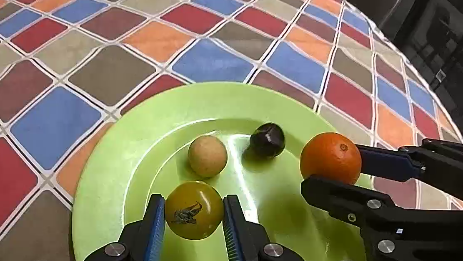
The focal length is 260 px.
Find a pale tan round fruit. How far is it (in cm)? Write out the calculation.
Pixel: (206, 155)
Edge pixels: (196, 139), (218, 173)
Apparent span = sqrt((218 - 196)^2 + (173 - 139)^2) = 40 px
True span ≈ 2.7 cm
Depth = focal length * true span / apparent span = 260 * 2.7 / 40 = 17.6 cm
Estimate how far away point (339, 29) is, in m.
0.38
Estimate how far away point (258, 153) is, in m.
0.19
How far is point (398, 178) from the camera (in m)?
0.12
